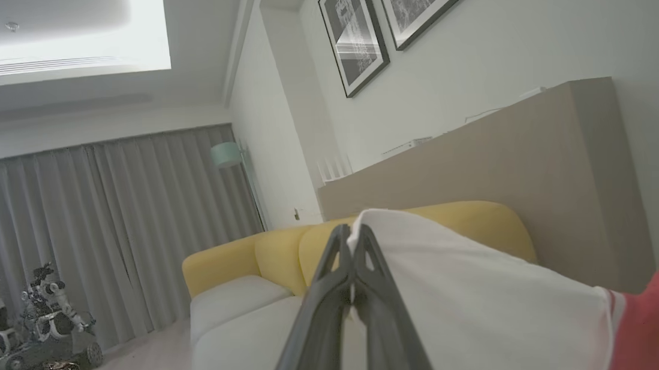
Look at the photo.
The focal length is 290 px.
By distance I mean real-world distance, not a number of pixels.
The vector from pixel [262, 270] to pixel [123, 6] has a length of 2.17 m.
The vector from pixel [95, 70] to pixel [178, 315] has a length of 2.45 m.
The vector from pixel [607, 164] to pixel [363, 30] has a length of 1.24 m.
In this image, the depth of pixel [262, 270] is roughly 2.50 m.
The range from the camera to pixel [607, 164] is 0.62 m.
